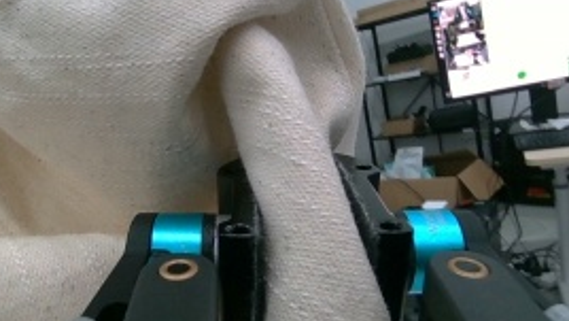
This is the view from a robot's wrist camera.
Of the surface at (296,205) and the surface at (512,24), the one with the larger depth is the surface at (512,24).
The surface at (540,183) is at a depth of 9 ft.
Measured from the camera, the surface at (548,154) is 4 ft away.
Measured in 3D, the distance from the surface at (512,24) to the surface at (395,5) is 5 ft.
Weighing the surface at (395,5) against the surface at (130,313) for camera distance, the nearer is the surface at (130,313).
The distance of the surface at (296,205) from the surface at (548,154) is about 5 ft.
